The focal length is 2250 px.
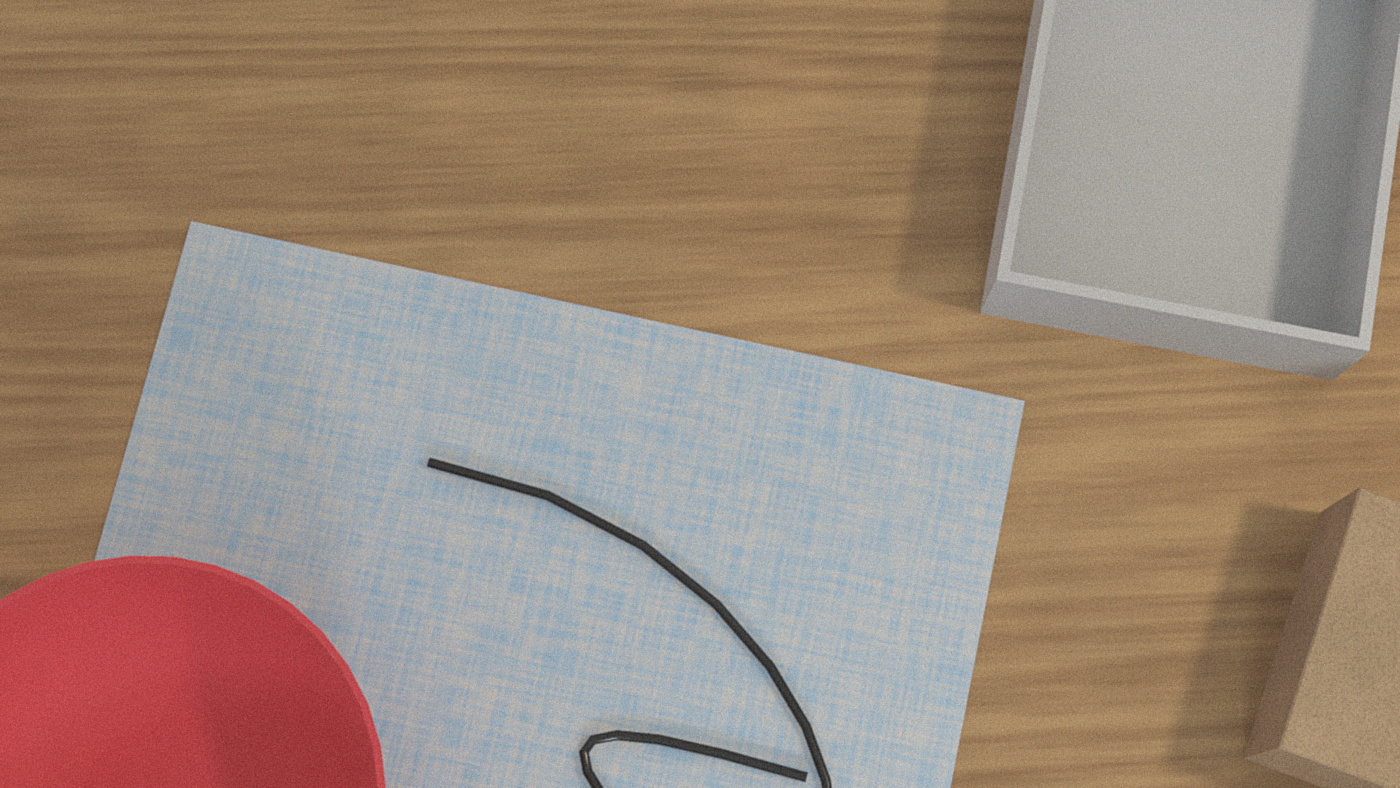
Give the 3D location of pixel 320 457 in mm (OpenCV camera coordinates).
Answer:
(-157, 26, 930)

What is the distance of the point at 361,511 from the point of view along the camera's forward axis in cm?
92.5

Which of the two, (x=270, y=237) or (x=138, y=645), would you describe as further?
(x=270, y=237)

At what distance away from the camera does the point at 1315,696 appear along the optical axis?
33.67 inches

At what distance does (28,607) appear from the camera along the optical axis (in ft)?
2.80

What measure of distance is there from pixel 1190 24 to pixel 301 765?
489mm

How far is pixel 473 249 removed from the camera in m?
0.95

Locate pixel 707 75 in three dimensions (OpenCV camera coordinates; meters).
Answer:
(0.003, -0.138, 0.971)

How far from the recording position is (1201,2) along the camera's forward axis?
3.205 feet

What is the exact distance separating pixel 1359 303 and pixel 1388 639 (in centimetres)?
13.8

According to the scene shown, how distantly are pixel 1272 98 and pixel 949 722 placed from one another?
304 millimetres

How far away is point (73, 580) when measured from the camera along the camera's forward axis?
85.2 cm

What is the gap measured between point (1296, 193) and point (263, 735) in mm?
486

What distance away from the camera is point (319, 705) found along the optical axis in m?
0.88

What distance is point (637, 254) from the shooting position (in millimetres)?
952

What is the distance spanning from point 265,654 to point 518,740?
0.350 feet

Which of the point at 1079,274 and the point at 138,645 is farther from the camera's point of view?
the point at 1079,274

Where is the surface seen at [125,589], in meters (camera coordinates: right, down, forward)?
(-0.222, 0.075, 0.867)

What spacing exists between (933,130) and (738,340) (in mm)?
126

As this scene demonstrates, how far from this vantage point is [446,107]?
3.170ft
